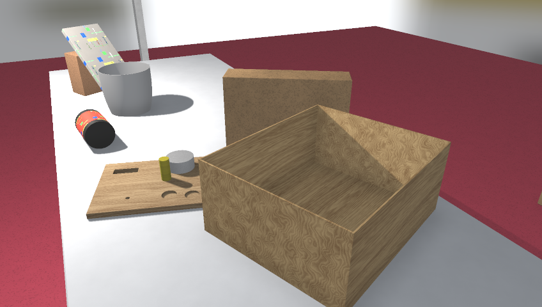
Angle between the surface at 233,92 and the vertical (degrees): 0 degrees
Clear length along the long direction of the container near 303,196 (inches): 11.2in
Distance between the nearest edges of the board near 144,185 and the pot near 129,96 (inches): 10.4in
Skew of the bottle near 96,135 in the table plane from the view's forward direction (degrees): 36 degrees
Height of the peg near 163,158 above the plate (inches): 1.6in
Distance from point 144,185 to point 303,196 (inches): 11.2in
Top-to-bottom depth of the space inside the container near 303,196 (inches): 4.8in
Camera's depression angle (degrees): 27 degrees
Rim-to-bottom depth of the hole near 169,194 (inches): 0.2in
